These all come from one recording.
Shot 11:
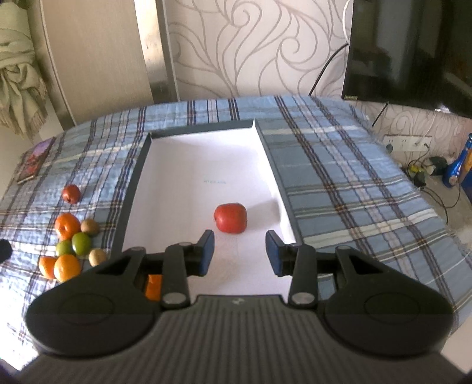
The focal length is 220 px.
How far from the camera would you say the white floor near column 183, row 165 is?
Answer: 315 mm
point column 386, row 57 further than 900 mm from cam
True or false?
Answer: false
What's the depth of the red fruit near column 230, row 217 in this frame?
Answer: 220 mm
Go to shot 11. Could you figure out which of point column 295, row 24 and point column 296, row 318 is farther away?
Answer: point column 295, row 24
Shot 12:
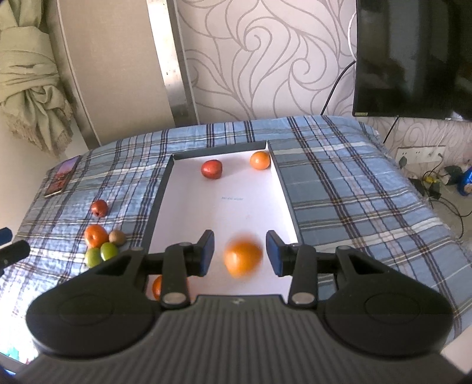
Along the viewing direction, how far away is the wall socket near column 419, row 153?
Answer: 706 mm
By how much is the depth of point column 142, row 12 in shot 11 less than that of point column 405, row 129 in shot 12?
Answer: 296 mm
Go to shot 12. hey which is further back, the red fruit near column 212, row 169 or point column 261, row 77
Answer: point column 261, row 77
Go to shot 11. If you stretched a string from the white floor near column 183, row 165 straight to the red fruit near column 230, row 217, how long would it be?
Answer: 134 mm
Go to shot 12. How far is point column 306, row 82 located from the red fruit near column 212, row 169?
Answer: 416 mm
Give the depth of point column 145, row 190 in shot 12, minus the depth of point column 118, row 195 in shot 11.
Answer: 84 mm
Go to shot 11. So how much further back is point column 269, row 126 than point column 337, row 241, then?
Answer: 172 mm
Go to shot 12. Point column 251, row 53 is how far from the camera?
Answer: 515 mm
